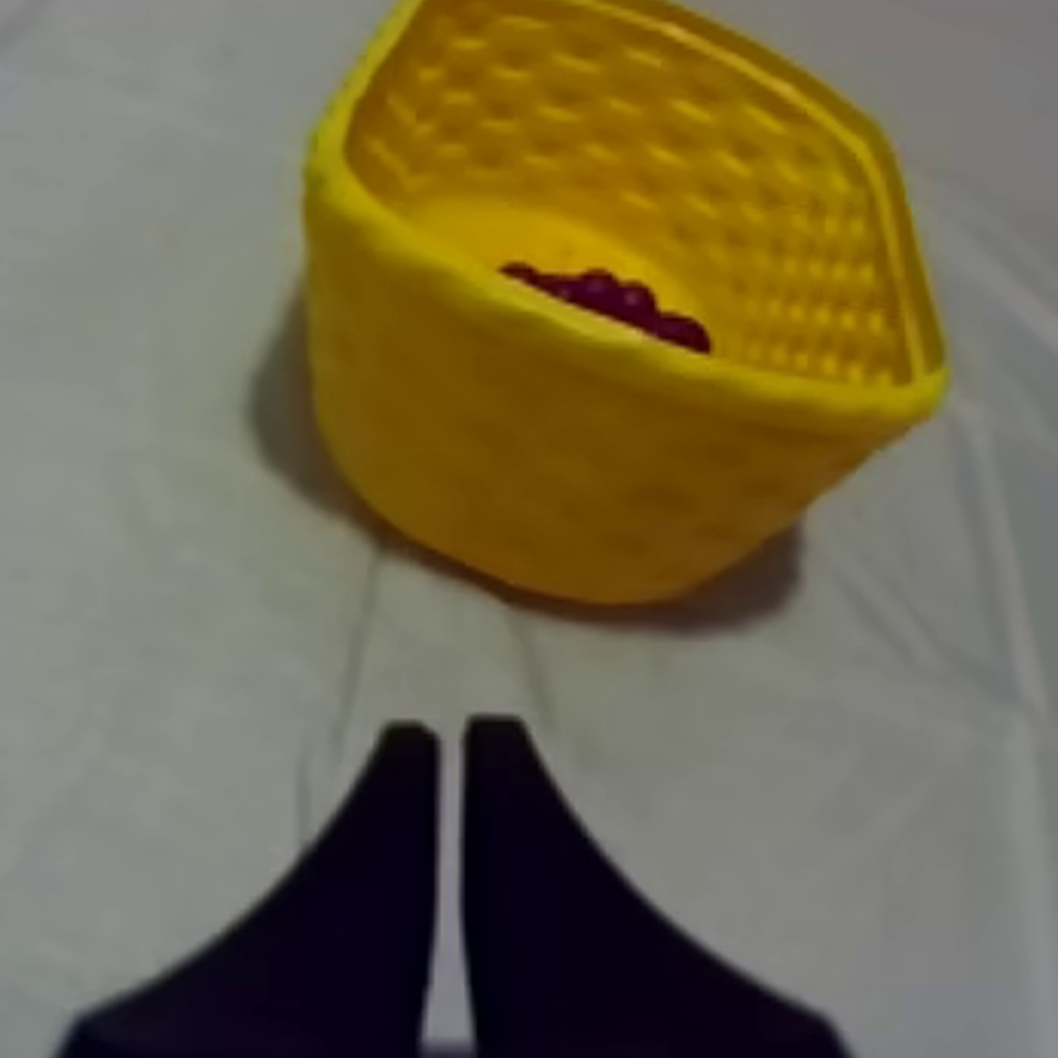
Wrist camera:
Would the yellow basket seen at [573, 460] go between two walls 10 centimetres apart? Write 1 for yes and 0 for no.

0

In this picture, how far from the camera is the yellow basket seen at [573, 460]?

29 centimetres

